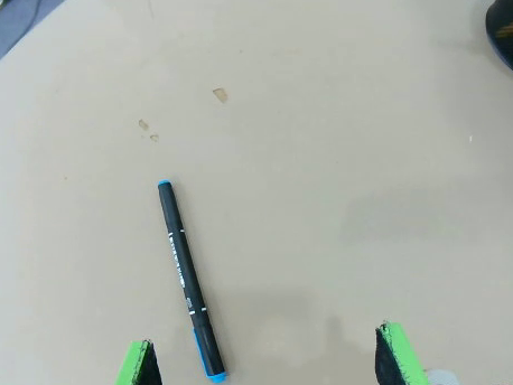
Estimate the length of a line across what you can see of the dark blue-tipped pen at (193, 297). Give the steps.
Physical size ~ 13.0 cm
Edges: (160, 181), (218, 381)
Size in the image = sqrt((218 - 160)**2 + (381 - 181)**2) = 208 px
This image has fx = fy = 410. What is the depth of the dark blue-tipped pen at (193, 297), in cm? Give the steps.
Depth = focal length * physical size / size in the image = 410 * 13.0 / 208 = 25.6 cm
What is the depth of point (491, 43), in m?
0.24
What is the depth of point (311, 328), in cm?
23.8
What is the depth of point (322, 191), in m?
0.24
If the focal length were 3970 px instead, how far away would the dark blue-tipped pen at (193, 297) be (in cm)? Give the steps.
Depth = focal length * physical size / size in the image = 3970 * 13.0 / 208 = 248.1 cm
